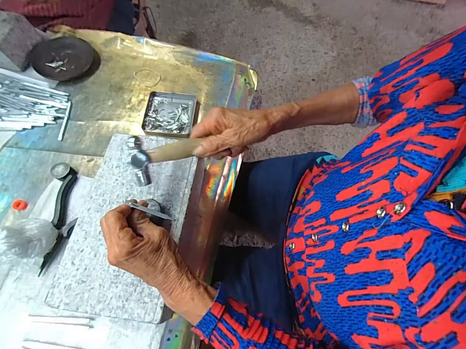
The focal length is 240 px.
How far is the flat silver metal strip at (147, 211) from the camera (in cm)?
27.1
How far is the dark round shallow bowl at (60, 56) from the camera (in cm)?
51.6
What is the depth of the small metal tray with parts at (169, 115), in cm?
48.1
